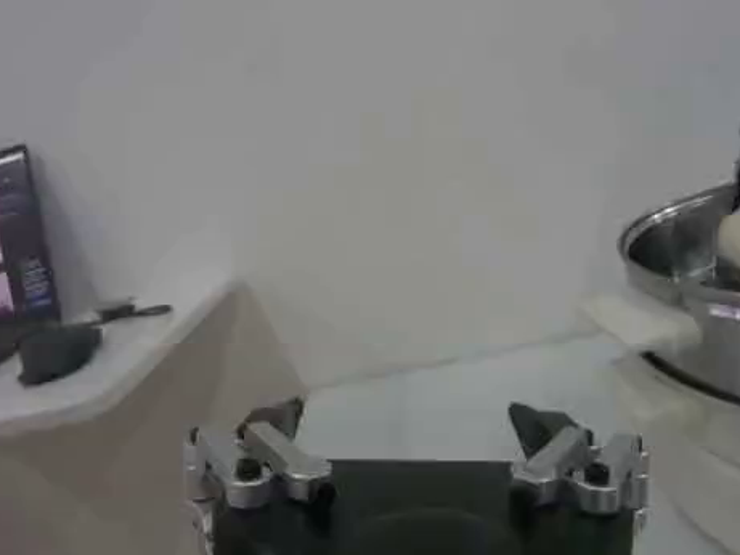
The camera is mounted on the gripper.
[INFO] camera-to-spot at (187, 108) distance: 72.9 cm
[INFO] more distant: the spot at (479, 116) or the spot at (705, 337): the spot at (479, 116)
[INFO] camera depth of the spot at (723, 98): 63.4 cm
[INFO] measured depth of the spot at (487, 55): 65.9 cm
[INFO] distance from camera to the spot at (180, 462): 88.4 cm
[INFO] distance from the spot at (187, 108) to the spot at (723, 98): 68.7 cm
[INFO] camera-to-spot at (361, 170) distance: 72.1 cm
